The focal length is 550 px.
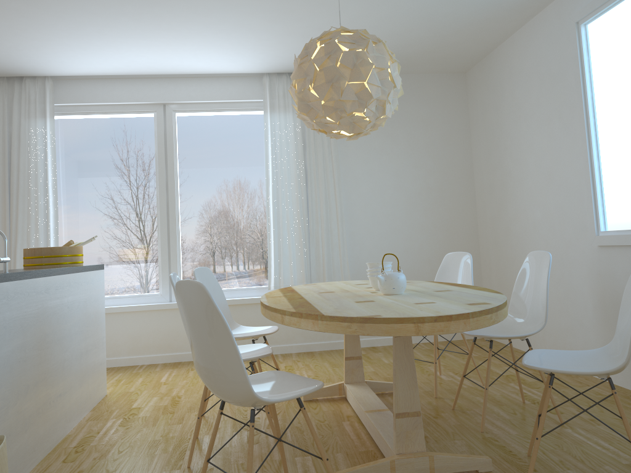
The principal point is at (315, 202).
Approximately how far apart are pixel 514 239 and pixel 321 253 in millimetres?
1748

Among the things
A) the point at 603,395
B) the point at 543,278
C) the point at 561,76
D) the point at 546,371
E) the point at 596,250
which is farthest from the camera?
the point at 561,76

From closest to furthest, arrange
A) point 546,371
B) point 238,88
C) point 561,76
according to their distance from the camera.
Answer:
1. point 546,371
2. point 561,76
3. point 238,88

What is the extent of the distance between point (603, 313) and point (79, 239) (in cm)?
442

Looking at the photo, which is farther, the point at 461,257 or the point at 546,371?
the point at 461,257

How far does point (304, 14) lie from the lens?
13.2 feet

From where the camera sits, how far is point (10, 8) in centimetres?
368

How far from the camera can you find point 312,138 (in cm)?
533

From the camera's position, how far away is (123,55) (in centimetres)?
464

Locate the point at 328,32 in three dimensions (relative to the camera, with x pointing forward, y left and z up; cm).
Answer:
(304, -7, 94)

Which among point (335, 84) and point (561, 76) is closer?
point (335, 84)

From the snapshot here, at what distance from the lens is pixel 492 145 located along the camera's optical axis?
16.8ft

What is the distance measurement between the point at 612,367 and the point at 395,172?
349cm

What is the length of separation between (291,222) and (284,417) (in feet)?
7.41

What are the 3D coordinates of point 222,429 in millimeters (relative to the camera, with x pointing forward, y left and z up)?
(3058, 520, -1276)

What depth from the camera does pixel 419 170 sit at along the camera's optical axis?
18.1 ft

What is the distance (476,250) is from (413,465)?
3.49 metres

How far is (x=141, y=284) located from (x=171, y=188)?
3.13 ft

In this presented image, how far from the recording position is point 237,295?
5.23 m

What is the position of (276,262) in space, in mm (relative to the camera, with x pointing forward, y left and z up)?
(5158, 364, -573)

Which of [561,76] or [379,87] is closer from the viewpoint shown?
[379,87]

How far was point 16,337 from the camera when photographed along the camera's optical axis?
251 cm

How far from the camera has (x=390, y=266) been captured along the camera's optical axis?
307 cm
